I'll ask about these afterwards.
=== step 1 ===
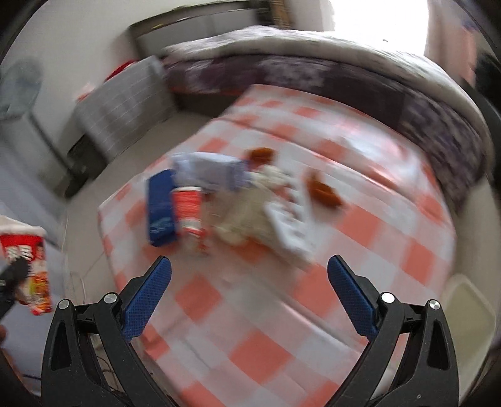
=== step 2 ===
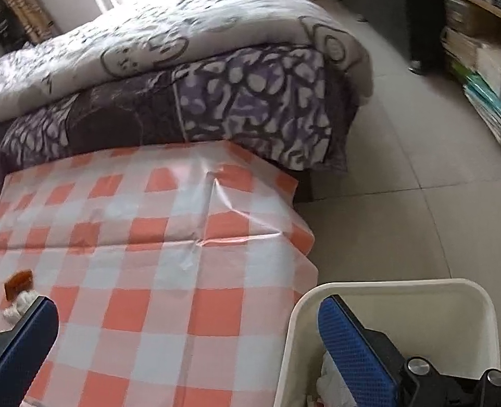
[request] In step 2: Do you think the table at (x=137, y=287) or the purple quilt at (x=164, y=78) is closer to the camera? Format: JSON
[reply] {"result": "table"}
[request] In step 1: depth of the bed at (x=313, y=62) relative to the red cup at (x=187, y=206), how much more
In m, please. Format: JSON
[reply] {"result_m": 0.225}
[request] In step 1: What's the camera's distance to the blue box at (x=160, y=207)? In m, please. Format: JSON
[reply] {"result_m": 0.294}
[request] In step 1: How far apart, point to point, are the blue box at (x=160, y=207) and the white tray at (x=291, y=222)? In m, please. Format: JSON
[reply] {"result_m": 0.207}
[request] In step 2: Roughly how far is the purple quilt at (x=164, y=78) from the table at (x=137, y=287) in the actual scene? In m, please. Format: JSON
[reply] {"result_m": 0.402}
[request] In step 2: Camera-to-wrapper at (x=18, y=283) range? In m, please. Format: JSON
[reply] {"result_m": 0.389}
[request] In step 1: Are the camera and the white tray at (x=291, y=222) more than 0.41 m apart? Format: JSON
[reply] {"result": false}
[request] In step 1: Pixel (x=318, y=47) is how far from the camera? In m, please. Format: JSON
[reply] {"result_m": 0.474}
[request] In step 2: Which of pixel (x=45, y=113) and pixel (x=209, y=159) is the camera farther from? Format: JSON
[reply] {"result": "pixel (x=45, y=113)"}
